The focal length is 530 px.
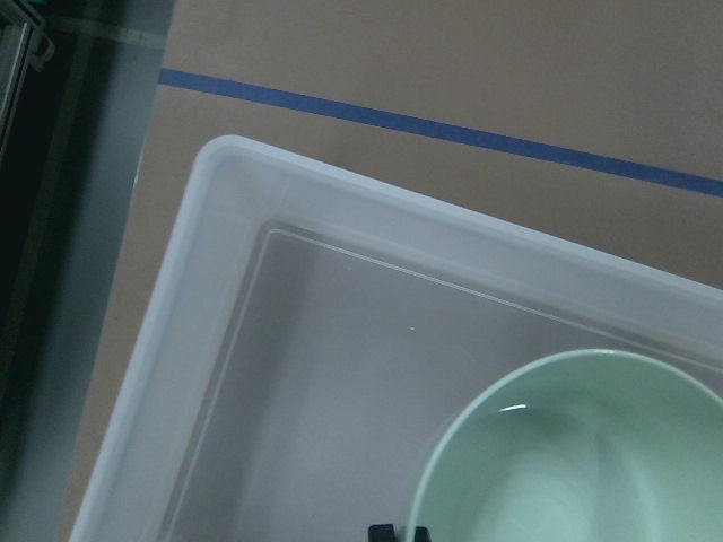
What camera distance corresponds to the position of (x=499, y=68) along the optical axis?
31.4cm

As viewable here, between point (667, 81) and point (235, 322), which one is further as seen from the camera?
point (667, 81)

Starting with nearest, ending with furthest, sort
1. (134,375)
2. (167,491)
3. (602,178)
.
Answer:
(134,375), (167,491), (602,178)

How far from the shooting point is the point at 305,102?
30.7 cm

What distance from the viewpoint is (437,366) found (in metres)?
0.295

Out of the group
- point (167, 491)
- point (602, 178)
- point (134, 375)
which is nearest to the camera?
point (134, 375)

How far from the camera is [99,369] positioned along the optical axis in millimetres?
288

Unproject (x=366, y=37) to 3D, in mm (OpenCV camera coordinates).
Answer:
(3, -140, 312)

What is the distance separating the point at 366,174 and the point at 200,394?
155mm

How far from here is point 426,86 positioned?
31.1 cm

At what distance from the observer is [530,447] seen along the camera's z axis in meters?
0.250

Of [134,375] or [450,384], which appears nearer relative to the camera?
[134,375]

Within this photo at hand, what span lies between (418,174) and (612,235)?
0.391 ft

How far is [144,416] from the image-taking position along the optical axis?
23.1 cm

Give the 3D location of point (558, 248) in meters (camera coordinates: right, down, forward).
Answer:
(0.077, -0.010, 0.206)

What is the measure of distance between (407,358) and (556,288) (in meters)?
0.091

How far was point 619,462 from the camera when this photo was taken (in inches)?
9.03

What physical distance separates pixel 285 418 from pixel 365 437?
45 mm

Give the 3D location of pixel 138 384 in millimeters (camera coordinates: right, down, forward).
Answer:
(-92, 45, 216)

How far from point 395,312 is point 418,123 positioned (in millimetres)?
111

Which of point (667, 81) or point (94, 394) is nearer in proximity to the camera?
point (94, 394)

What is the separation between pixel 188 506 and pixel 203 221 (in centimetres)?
15.6

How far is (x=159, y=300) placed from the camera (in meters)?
0.220
